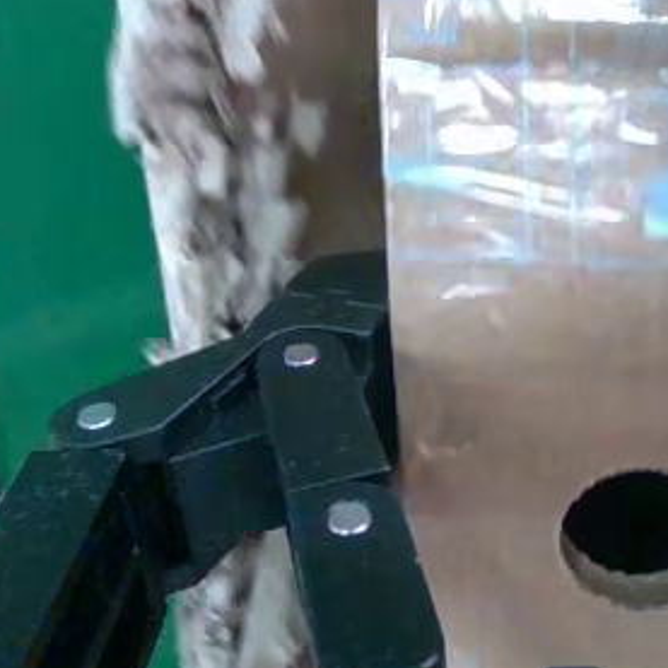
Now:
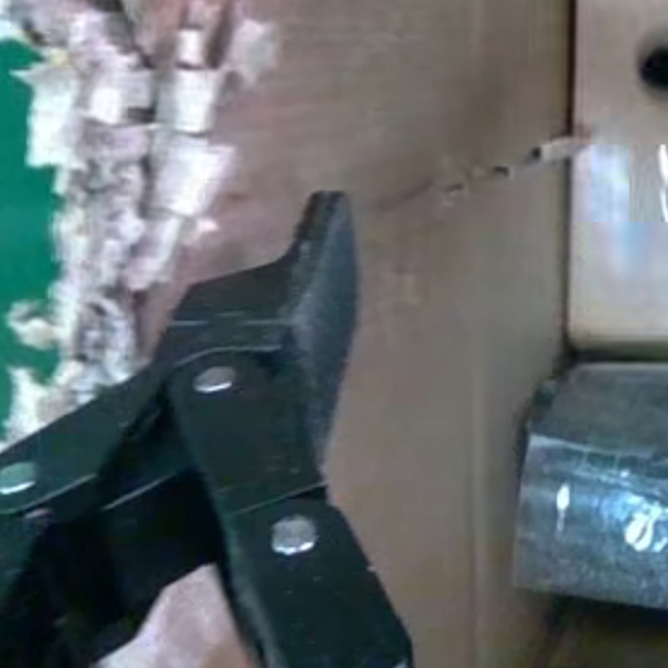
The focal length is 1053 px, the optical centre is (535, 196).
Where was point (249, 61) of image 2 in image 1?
[306, 135]
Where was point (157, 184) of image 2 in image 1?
[250, 238]
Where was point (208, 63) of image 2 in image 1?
[277, 141]
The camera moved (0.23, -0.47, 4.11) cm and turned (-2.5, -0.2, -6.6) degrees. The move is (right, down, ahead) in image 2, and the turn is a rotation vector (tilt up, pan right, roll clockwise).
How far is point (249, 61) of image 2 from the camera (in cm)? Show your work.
Match in image 1: (306, 135)
Lens distortion: small
Without the rotation = (306, 135) rotated by (2.5, 0.2, 6.6) degrees = (320, 63)
Shift in x = 320 - 249 = 71 px
Pixels from centre = 320 - 535 = -215 px
Depth = (focal length * move right - pixels from centre * move ahead) / shift = (1053 * 0.23 - (-215) * 4.11) / 71 = (242.19 - (-883.65)) / 71 = 1125.84 / 71 = 15.9 cm
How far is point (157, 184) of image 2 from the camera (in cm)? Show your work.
Match in image 1: (250, 238)
Lens distortion: small
Without the rotation = (250, 238) rotated by (2.5, 0.2, 6.6) degrees = (254, 159)
Shift in x = 254 - 157 = 97 px
Pixels from centre = 254 - 535 = -281 px
Depth = (focal length * move right - pixels from centre * move ahead) / shift = (1053 * 0.23 - (-281) * 4.11) / 97 = (242.19 - (-1154.91)) / 97 = 1397.1 / 97 = 14.4 cm
